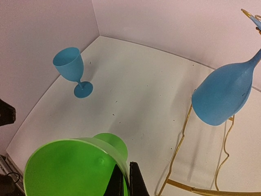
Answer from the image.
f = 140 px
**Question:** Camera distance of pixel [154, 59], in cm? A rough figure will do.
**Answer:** about 56 cm

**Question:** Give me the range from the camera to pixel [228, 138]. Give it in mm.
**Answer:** about 358 mm

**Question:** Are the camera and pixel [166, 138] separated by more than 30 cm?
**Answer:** yes

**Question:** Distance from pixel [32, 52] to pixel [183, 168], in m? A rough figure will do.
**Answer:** about 0.60 m

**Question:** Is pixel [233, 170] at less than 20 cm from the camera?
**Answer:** no

